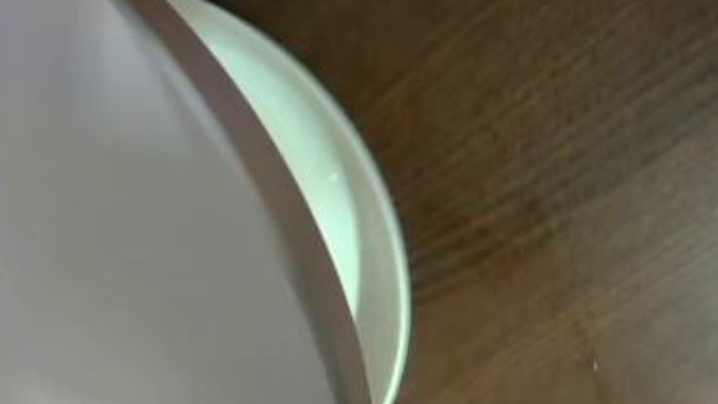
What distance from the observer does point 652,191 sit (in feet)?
0.586

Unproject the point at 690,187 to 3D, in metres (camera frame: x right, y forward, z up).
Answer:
(0.096, 0.176, 0.004)

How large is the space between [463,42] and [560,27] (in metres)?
0.027

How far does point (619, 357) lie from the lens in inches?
7.41

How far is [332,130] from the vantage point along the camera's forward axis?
0.190 m

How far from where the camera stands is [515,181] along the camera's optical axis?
0.185 m

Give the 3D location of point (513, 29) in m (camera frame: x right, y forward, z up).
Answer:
(0.044, 0.178, 0.049)

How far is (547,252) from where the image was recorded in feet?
0.614

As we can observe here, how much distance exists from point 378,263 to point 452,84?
0.059m

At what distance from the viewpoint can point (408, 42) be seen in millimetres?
184

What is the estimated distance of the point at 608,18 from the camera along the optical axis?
17.3cm

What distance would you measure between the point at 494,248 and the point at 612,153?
0.145 feet

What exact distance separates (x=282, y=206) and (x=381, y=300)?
0.105m

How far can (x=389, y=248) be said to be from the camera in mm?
193
